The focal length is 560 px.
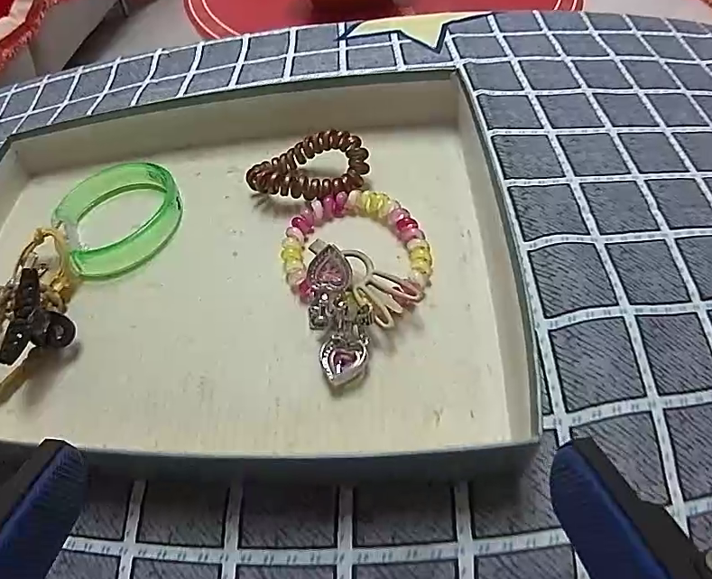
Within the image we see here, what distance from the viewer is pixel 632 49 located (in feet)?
1.161

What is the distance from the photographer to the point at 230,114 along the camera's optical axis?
302mm

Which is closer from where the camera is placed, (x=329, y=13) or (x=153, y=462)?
(x=153, y=462)

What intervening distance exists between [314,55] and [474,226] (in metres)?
0.211

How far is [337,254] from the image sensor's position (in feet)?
0.724

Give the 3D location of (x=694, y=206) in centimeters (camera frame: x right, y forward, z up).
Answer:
(17.8, 25.0, 4.3)

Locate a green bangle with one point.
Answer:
[124, 222]

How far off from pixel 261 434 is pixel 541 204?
0.169m

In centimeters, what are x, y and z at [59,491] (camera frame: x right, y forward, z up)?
(-5.5, 8.8, -3.8)

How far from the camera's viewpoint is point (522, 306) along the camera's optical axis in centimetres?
18.6

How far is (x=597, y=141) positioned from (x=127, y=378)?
0.274 m

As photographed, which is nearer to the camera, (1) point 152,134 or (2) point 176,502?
(2) point 176,502

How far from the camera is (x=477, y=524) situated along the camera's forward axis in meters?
0.171

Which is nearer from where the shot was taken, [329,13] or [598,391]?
[598,391]

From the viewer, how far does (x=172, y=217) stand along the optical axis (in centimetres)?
26.8

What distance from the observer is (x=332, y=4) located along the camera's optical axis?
68.7 cm

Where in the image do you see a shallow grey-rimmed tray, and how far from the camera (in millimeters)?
(521, 303), 189 millimeters

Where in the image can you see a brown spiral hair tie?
(309, 163)

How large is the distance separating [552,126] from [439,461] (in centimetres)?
22.3

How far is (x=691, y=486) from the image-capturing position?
166 mm
